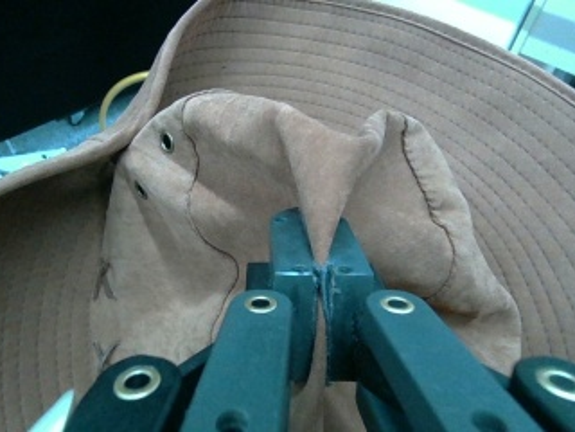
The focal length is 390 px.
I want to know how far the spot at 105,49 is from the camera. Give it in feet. About 4 feet.
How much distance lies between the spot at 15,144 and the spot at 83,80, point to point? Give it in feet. About 1 foot.
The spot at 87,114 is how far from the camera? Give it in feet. About 5 feet.
